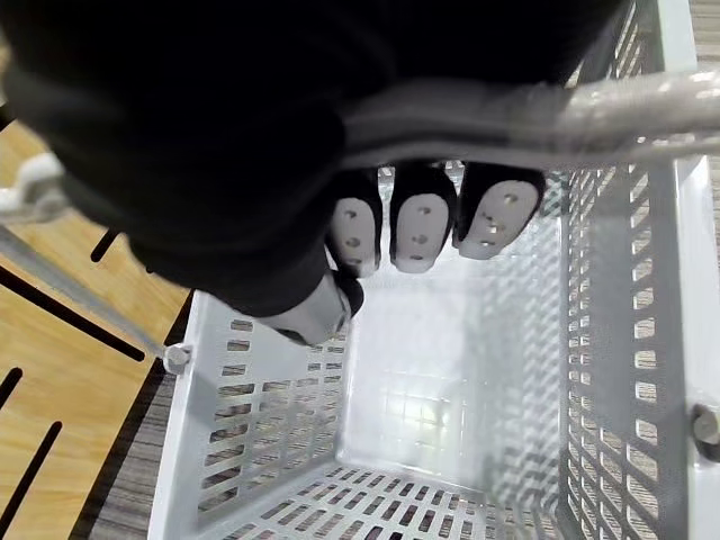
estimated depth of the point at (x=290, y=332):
4.0 inches
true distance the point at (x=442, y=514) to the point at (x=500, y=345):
5.8 inches
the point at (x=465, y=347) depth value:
12.7 inches
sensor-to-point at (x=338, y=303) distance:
4.1 inches
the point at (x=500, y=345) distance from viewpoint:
12.3 inches
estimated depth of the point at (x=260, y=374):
10.0 inches
